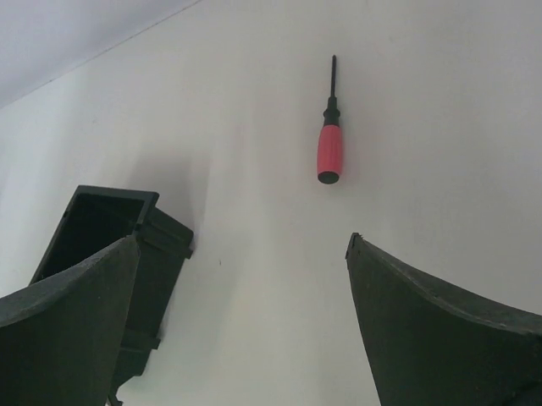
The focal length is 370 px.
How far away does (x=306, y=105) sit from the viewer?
37.8cm

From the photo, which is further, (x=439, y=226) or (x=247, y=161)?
(x=247, y=161)

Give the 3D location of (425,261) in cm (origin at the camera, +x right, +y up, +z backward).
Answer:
(11.0, -4.2, -26.9)

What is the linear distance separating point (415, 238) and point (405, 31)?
0.213 m

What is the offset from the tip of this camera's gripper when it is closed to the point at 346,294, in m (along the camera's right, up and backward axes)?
(0.069, -0.053, -0.134)

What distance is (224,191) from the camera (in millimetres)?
375

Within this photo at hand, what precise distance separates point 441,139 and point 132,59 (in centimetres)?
48.4

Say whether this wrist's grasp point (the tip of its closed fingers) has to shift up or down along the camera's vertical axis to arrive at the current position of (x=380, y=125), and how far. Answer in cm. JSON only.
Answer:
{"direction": "up", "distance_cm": 8.6}

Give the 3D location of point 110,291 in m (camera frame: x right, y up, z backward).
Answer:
(-0.051, -0.028, -0.113)

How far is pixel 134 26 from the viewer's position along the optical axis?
2.023 ft

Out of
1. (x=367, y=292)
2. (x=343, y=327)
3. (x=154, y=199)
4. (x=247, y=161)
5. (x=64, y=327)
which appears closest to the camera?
(x=64, y=327)

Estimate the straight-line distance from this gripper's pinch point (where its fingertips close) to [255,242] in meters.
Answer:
0.188

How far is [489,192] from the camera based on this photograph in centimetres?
27.2

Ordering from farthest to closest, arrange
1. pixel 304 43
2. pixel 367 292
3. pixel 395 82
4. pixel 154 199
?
1. pixel 304 43
2. pixel 395 82
3. pixel 154 199
4. pixel 367 292

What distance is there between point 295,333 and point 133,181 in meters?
0.280

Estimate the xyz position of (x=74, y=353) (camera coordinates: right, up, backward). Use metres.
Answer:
(-0.050, -0.038, -0.089)

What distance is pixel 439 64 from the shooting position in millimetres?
333

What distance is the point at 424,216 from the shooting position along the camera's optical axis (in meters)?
0.283

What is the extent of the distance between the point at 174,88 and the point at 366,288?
44.1cm

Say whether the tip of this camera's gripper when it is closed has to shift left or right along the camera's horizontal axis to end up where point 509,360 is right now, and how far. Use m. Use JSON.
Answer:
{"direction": "right", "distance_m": 0.050}

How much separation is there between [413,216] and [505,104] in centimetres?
11.4

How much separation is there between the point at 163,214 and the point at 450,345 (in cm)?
28.0

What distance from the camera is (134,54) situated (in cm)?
57.7

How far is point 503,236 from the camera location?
0.256 m

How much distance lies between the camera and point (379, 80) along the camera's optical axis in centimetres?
35.3

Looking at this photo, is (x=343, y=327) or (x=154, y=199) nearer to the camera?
(x=343, y=327)

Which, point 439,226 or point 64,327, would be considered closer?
point 64,327
